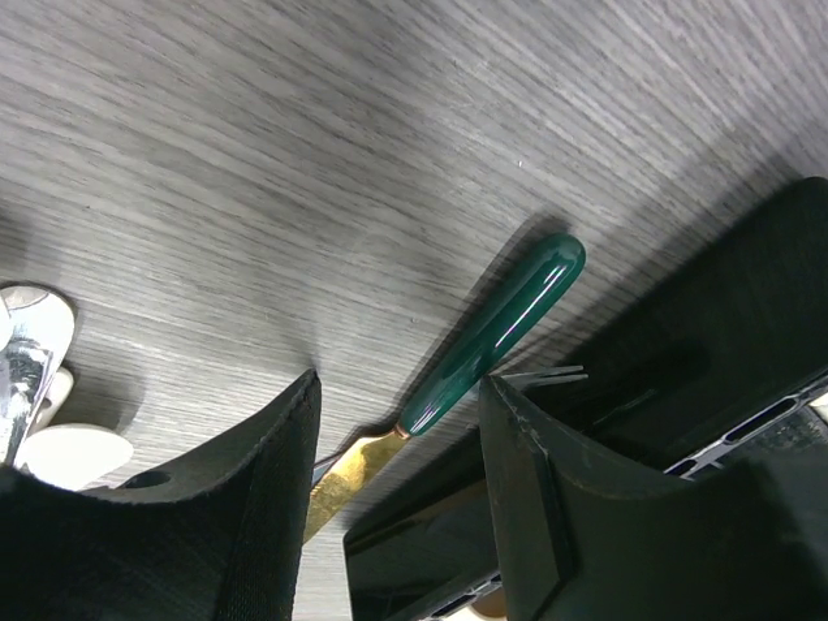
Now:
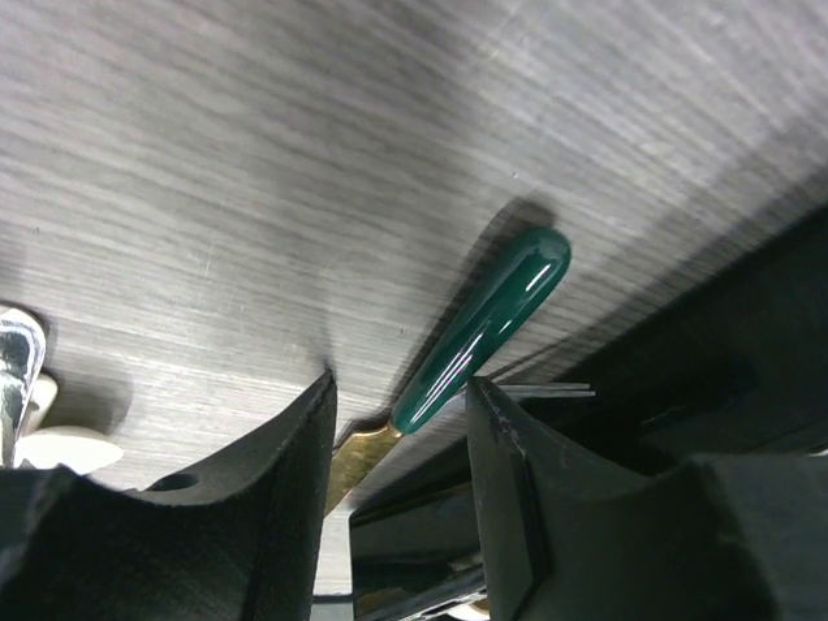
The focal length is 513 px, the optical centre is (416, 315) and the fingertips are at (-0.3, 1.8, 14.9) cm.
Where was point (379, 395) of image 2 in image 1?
[386, 392]
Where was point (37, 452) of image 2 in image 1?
[41, 451]
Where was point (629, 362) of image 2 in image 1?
[610, 352]
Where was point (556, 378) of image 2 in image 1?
[547, 371]
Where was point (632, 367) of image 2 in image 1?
[612, 357]
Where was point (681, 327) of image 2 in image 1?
[655, 316]
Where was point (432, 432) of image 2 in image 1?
[431, 435]
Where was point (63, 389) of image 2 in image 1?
[76, 386]
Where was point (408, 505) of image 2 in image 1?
[399, 526]
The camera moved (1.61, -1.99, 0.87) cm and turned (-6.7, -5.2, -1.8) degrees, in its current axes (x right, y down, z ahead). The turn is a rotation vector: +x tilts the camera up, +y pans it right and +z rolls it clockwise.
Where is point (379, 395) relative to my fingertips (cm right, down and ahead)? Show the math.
Match in image 1: (386, 392)
Lens distortion: small
Corrected for the turn = (386, 392) rotated by (6.7, 5.2, 1.8) degrees = (431, 331)
Disparity in y = 331 - 395 = -64 px
Pixels from centre = 331 - 315 = 16 px
Depth = (focal length * move down - pixels from centre * move ahead) / disparity = (513 * (-1.99) - 16 * 0.87) / (-64) = (-1020.87 - 13.92) / (-64) = -1034.79 / (-64) = 16.2 cm
Right of the camera = (x - centre x) * depth / focal length = (379 - 416) * 16.2 / 513 = -1.2 cm
Down from the camera = (y - centre y) * depth / focal length = (395 - 315) * 16.2 / 513 = 2.5 cm
Offset = (right, down, depth) - fingertips = (-1.2, 2.5, 16.2) - (-0.3, 1.8, 14.9) = (-0.9, 0.7, 1.3) cm
Would closing now pinch that exact spot? maybe
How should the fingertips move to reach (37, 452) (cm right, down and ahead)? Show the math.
Match in image 1: (41, 451)
Lens distortion: small
Corrected for the turn = (41, 451) rotated by (6.7, 5.2, 1.8) degrees = (112, 372)
Disparity in y = 372 - 452 = -80 px
Pixels from centre = 372 - 315 = 57 px
Depth = (focal length * move down - pixels from centre * move ahead) / disparity = (513 * (-1.99) - 57 * 0.87) / (-80) = (-1020.87 - 49.59) / (-80) = -1070.46 / (-80) = 13.4 cm
Right of the camera ≈ -10.1 cm
Down from the camera ≈ 3.6 cm
Offset = (right, down, depth) - fingertips = (-10.1, 3.6, 13.4) - (-0.3, 1.8, 14.9) = (-9.8, 1.8, -1.5) cm
Would closing now pinch that exact spot? no
